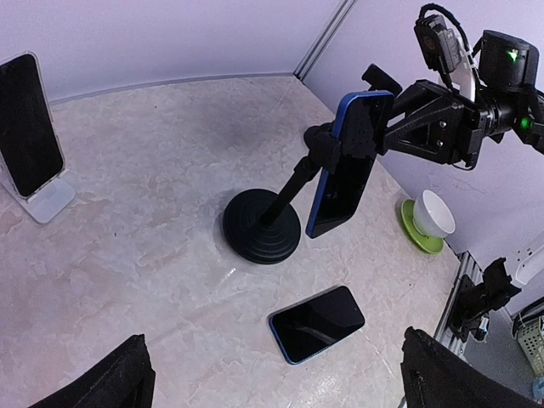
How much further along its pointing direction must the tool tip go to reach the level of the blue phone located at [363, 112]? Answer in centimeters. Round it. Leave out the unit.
17
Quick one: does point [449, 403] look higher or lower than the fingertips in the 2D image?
lower
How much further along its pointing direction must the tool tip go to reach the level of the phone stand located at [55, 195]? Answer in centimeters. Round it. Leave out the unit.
22
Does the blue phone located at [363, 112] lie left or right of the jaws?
right
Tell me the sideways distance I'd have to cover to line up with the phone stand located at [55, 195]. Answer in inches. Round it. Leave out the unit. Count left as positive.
11
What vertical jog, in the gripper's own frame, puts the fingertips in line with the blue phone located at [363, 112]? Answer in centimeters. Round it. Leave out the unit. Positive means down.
-5
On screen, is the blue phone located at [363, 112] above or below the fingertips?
above
